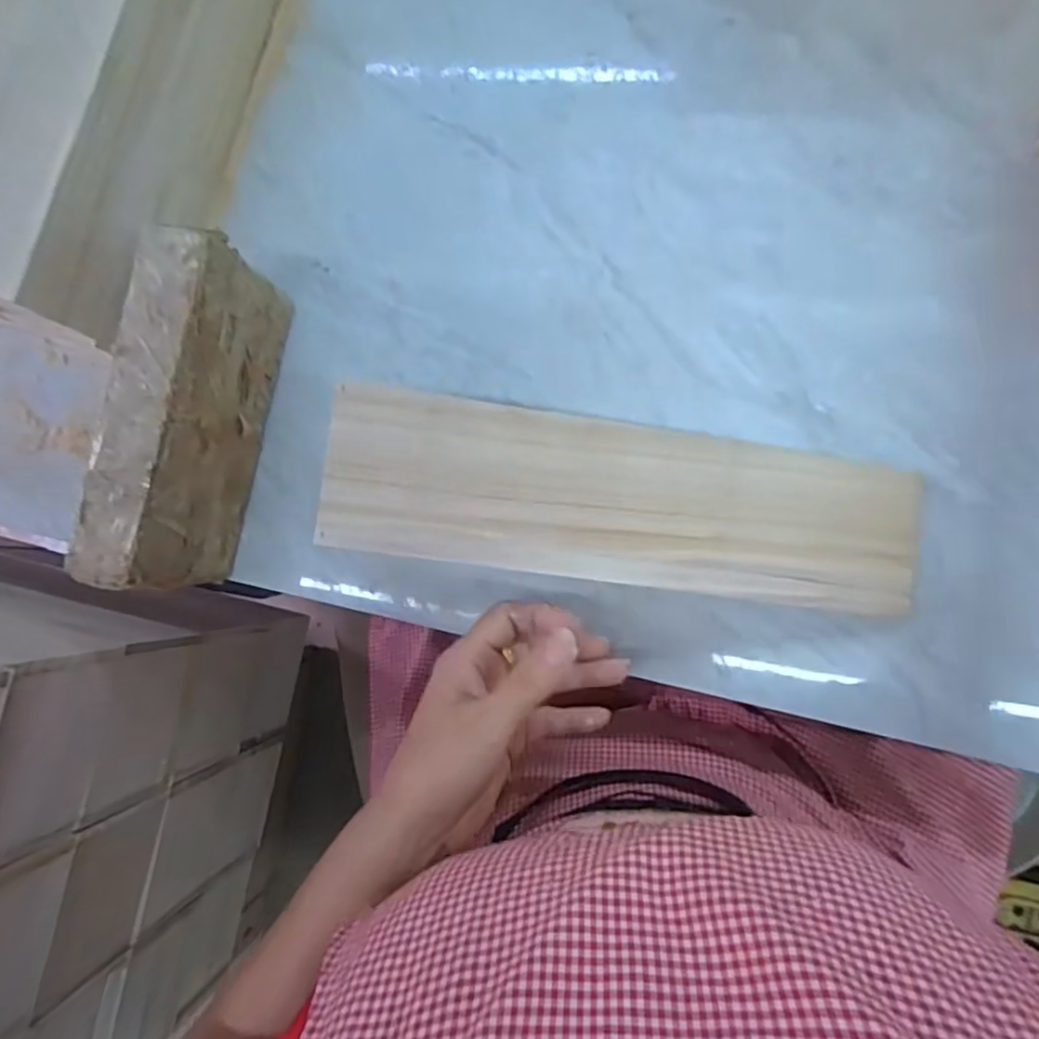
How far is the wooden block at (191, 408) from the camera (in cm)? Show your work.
Edge pixels: (218, 232), (134, 589)
True span ~ 23.3 cm
Span in the image = sqrt((218 - 134)**2 + (589 - 232)**2) = 367 px
Focal length ~ 650 px
Distance from the camera = focal length * true span / span in the image = 650 * 23.3 / 367 = 41.3 cm
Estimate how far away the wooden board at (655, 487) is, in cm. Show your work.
Edge pixels: (322, 464), (919, 540)
True span ~ 33.1 cm
Span in the image = sqrt((919 - 322)**2 + (540 - 464)**2) = 602 px
Distance from the camera = focal length * true span / span in the image = 650 * 33.1 / 602 = 35.7 cm
